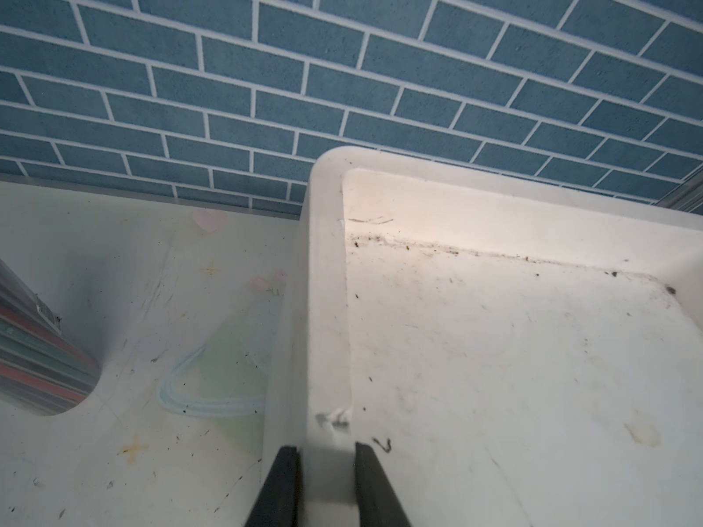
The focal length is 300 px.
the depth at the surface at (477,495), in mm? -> 106 millimetres
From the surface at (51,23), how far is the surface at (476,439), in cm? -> 51.3 centimetres
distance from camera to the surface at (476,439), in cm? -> 11.7 centimetres
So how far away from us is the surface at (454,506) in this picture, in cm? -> 10.2 centimetres
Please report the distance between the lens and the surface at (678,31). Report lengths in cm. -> 39.1 centimetres
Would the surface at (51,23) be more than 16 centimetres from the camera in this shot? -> yes
